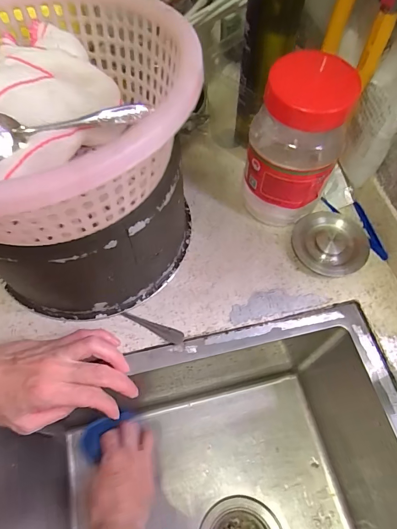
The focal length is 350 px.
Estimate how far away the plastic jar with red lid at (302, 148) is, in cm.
37.8
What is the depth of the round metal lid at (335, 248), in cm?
40.3
